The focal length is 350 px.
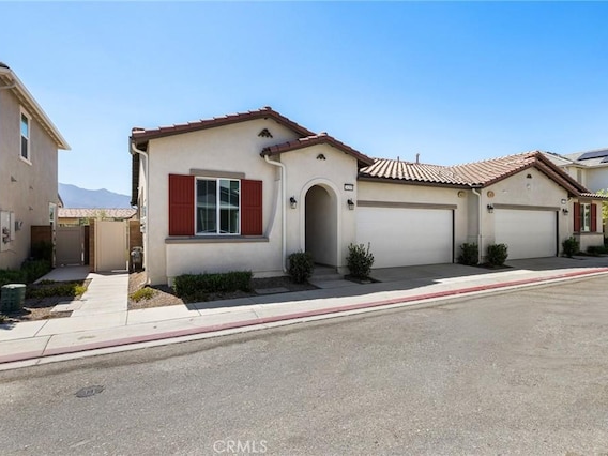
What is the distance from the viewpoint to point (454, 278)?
12.5 m

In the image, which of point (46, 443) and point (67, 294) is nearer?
point (46, 443)

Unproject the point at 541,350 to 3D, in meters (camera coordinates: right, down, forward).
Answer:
(4.00, 2.07, 5.79)

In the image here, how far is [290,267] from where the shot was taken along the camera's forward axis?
11505mm

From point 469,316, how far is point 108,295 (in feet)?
31.7

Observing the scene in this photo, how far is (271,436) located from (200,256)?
25.6ft

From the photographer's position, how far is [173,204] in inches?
418

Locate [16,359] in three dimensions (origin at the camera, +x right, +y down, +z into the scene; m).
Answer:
(-4.61, 2.10, 5.58)

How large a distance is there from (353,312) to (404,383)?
3835 millimetres

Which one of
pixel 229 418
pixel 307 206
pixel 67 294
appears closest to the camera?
pixel 229 418

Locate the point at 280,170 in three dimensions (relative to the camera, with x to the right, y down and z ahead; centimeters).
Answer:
(-78, -194, 1169)

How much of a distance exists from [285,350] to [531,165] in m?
17.3

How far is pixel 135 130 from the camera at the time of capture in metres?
10.3

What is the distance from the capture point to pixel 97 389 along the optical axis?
15.1 feet

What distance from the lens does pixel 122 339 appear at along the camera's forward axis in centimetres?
645

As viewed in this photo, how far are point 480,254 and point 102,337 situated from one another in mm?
14866

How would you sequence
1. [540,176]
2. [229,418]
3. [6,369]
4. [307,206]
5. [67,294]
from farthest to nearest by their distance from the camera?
1. [540,176]
2. [307,206]
3. [67,294]
4. [6,369]
5. [229,418]

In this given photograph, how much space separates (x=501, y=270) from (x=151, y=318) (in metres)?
13.6

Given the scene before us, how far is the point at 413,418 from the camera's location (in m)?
3.79

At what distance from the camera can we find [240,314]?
26.4 feet

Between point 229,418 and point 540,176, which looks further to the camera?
point 540,176

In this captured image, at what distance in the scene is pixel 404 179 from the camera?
47.0 feet

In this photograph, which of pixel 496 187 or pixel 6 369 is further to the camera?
pixel 496 187
